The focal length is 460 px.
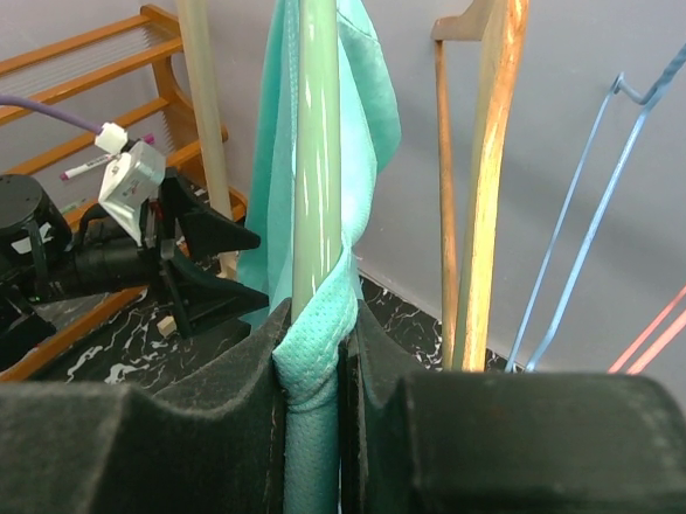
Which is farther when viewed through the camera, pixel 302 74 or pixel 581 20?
pixel 581 20

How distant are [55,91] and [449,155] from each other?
449mm

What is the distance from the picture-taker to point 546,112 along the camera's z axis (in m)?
0.47

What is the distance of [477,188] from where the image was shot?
0.786 feet

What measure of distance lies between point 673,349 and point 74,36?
2.792 ft

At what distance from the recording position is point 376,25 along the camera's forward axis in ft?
1.71

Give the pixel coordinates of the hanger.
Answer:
(318, 144)

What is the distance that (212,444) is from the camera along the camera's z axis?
0.05 meters

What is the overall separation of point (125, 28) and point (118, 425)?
0.72m

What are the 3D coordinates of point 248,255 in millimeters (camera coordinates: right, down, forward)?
(-108, -2, 525)

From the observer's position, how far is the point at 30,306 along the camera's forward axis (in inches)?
14.54

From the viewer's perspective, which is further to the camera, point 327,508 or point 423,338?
point 423,338

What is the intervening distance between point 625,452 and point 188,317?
0.40 meters

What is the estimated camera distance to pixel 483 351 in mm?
223

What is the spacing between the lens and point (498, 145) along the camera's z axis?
236mm

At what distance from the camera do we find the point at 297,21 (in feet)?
0.49

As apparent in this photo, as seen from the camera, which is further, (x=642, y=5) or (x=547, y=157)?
(x=547, y=157)

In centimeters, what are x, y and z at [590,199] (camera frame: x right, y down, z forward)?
(27.4, -6.4, 50.2)
